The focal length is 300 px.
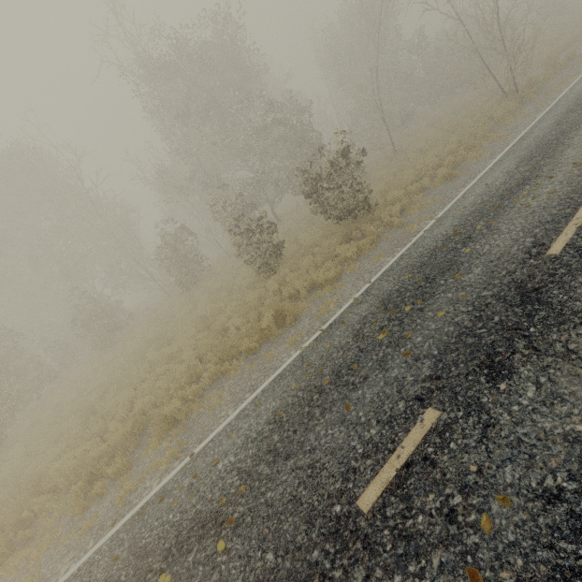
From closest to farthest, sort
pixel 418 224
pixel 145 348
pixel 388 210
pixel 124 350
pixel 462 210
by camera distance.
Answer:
pixel 462 210
pixel 418 224
pixel 388 210
pixel 145 348
pixel 124 350

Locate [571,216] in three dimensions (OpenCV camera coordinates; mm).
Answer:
(5162, -1374, 5514)

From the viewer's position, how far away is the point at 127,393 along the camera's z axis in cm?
1097

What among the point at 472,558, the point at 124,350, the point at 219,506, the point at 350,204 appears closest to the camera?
the point at 472,558

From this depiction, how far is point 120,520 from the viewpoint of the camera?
19.4 feet

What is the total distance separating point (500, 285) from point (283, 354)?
492cm

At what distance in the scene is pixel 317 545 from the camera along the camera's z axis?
3.37 metres

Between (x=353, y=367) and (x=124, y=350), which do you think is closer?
(x=353, y=367)

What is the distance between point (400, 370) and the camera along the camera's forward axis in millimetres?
4783

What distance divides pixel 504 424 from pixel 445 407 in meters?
0.65

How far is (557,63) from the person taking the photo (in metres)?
17.3

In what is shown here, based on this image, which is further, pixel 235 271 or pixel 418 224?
pixel 235 271

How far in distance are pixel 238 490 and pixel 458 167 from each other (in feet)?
43.7

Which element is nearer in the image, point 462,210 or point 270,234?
point 462,210

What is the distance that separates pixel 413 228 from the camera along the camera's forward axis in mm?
9584

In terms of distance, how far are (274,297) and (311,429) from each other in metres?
6.41

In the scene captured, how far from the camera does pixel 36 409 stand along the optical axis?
16800 millimetres

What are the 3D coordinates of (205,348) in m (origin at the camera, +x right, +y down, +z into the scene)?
(-2.96, 1.98, 10.34)

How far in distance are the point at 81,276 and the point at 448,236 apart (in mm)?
26856

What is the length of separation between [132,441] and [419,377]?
24.8ft

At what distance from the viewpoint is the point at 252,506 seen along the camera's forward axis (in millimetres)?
4255

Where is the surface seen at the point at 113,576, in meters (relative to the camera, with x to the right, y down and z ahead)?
(-2.74, 4.41, 4.65)

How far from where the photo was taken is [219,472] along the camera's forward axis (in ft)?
17.1
